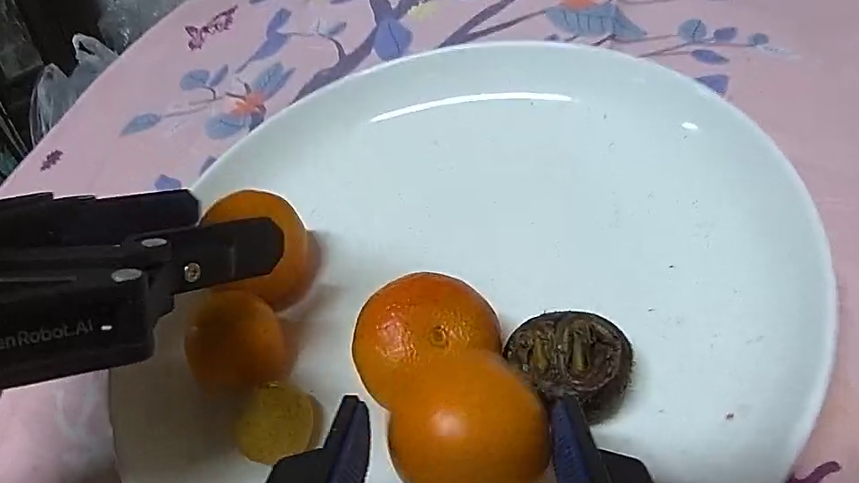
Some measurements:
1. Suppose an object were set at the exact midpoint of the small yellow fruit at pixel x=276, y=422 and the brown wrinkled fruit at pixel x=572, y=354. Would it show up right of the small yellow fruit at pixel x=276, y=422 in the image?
Yes
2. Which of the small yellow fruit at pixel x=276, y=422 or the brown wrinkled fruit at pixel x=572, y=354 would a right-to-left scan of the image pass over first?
The brown wrinkled fruit
